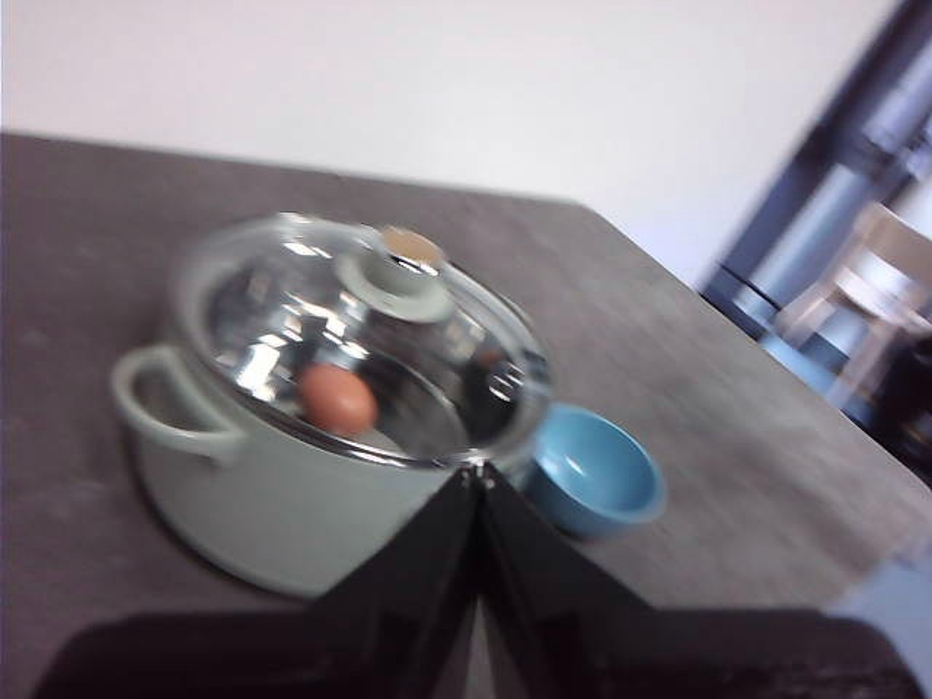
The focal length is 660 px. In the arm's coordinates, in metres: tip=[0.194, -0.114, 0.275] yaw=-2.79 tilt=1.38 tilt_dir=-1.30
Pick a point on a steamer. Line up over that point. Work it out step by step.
Steamer: pixel (278, 482)
Going straight down, the gripper lands: below the image
Error right in the image ~ -0.040 m
Error up in the image ~ 0.143 m
Image right, in the arm's axes = (cos(yaw), sin(yaw)) = (cos(-2.79), sin(-2.79)) = (-0.939, -0.344)
Image up, in the arm's axes = (-sin(yaw), cos(yaw)) = (0.344, -0.939)
Move = error right * image right + error up * image up = -0.040 * (-0.939, -0.344) + 0.143 * (0.344, -0.939) = (0.087, -0.121) m
Goal = tip + move = (0.194, -0.114) + (0.087, -0.121) = (0.281, -0.235) m
Distance to move = sqrt(0.087**2 + (-0.121)**2) = 0.149 m
Already lined up (within 0.02 m)? 0.149 >= 0.02, so no
